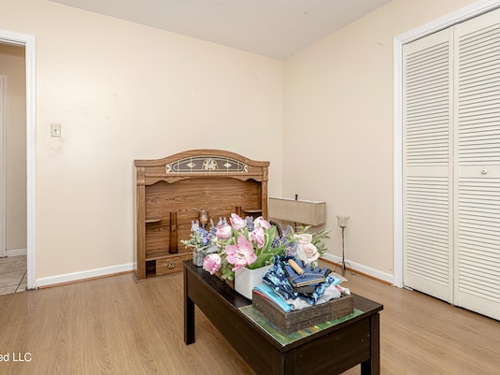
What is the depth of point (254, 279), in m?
1.271
